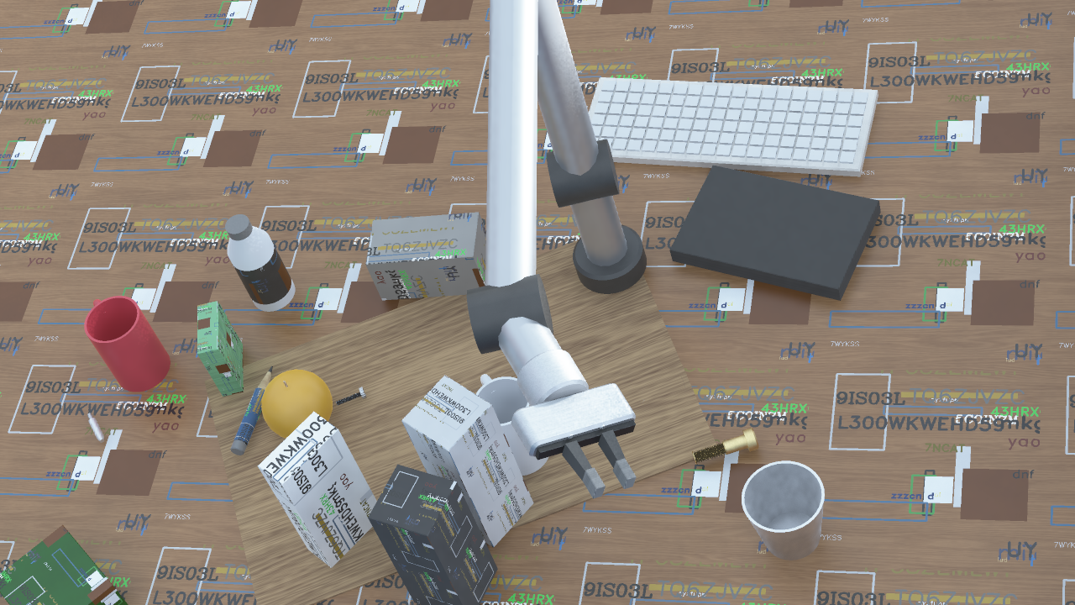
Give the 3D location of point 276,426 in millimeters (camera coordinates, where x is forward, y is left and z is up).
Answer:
(2409, 300, -143)

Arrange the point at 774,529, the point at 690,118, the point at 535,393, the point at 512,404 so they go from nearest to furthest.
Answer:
1. the point at 535,393
2. the point at 774,529
3. the point at 512,404
4. the point at 690,118

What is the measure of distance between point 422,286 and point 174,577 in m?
0.45

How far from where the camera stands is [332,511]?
228.5 cm

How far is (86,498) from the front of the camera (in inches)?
97.35

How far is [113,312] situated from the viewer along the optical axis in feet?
8.30

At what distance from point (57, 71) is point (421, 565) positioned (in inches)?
43.58

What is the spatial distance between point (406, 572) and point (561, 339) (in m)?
0.38

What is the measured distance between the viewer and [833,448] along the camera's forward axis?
2287 mm

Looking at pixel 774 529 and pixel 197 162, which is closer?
pixel 774 529

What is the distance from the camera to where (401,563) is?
86.83 inches

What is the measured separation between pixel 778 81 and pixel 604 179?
0.40 metres

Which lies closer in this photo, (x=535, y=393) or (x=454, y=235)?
(x=535, y=393)

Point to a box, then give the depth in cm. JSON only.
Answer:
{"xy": [427, 255], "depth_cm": 248.0}

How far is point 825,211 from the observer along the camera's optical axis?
2456 mm

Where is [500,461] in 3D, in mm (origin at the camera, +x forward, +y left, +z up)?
(2235, 39, -170)

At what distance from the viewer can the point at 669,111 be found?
2.61 meters

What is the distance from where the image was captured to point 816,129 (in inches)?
100.09
